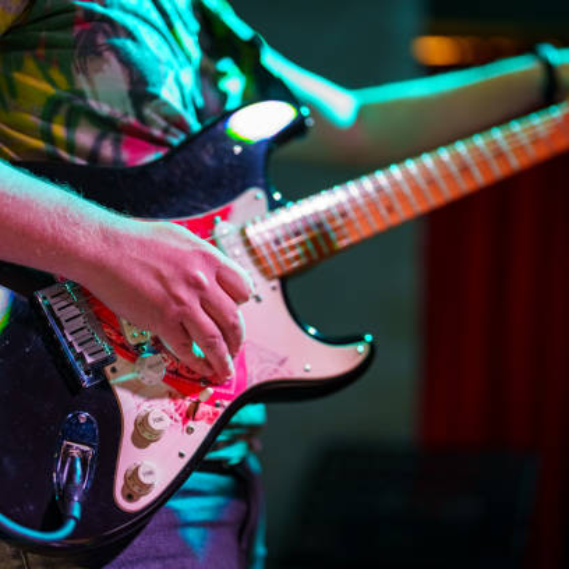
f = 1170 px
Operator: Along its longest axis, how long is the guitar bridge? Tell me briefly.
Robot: It measures roughly 90mm.
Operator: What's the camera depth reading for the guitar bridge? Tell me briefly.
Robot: It's 994mm away.
